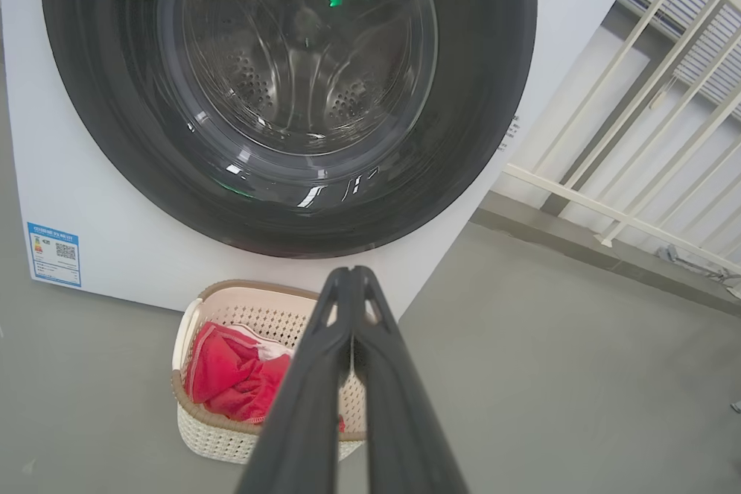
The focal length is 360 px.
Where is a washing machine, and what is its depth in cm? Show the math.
Position in the image: (276, 107)
Endpoints: (12, 136), (525, 136)
Apparent size = 525 - 12 = 513 px
True size ≈ 64.1 cm
Depth = focal length * true size / apparent size = 360 * 64.1 / 513 = 45.0 cm
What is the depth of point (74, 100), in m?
0.376
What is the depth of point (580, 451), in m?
0.763
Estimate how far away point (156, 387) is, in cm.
53.0
